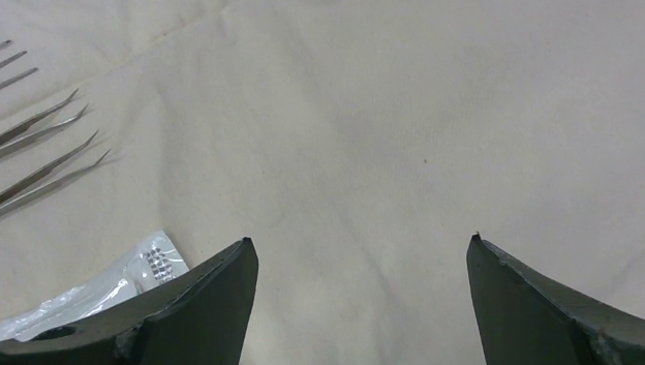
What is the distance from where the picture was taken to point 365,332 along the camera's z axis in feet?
0.874

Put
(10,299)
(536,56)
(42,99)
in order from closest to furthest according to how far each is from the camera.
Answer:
1. (10,299)
2. (42,99)
3. (536,56)

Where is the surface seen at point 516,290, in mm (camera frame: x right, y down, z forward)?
(44, 24, 97)

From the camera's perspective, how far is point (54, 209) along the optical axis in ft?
0.890

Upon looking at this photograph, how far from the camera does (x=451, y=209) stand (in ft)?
0.939

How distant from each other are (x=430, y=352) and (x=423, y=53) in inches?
7.83

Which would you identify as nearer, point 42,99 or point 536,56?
point 42,99

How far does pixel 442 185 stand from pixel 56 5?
268mm

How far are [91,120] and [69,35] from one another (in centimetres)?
5.7

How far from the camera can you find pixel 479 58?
1.019 feet

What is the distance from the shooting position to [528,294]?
0.090m

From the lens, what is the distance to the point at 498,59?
312mm

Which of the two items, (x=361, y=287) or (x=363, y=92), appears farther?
(x=363, y=92)

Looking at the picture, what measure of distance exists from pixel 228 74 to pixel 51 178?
120 millimetres

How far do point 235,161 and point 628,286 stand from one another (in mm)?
276

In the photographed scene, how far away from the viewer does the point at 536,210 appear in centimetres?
29.0

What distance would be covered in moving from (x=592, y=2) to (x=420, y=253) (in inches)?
9.44

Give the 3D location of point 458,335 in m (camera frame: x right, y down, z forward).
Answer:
(0.085, 0.096, 0.269)

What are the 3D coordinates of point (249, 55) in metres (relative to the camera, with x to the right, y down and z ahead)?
(-0.046, -0.082, 0.299)

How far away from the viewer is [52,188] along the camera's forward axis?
10.76 inches

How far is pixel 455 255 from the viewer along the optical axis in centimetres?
28.0

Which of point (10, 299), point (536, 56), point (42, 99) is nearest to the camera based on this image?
point (10, 299)

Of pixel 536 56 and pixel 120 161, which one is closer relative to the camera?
pixel 120 161
